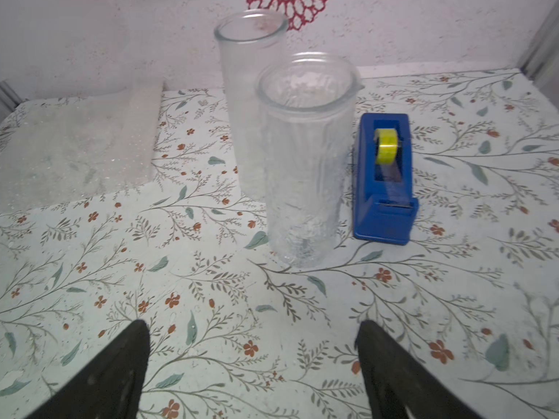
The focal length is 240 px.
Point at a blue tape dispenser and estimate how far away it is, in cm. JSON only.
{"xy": [386, 205], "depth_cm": 25.2}
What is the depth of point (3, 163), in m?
0.489
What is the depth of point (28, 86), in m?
0.638
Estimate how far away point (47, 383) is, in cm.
25.8
